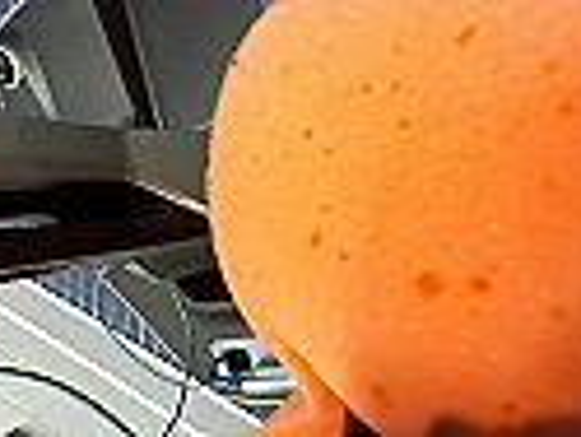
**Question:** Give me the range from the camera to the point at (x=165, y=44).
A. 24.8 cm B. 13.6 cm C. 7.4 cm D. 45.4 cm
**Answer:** D

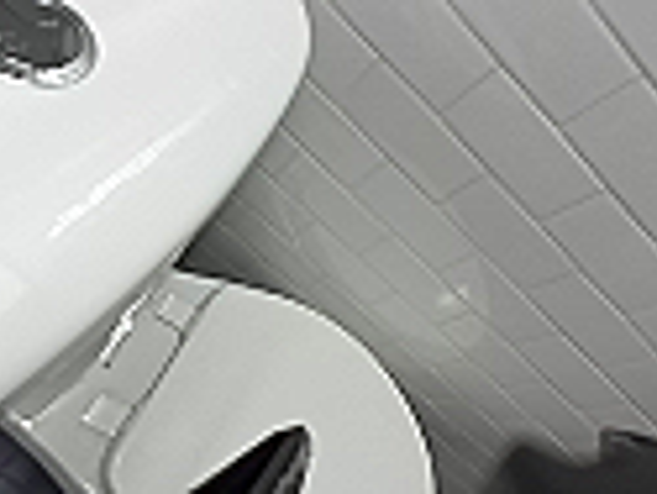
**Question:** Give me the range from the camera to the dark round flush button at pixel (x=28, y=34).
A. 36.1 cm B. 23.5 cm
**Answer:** B

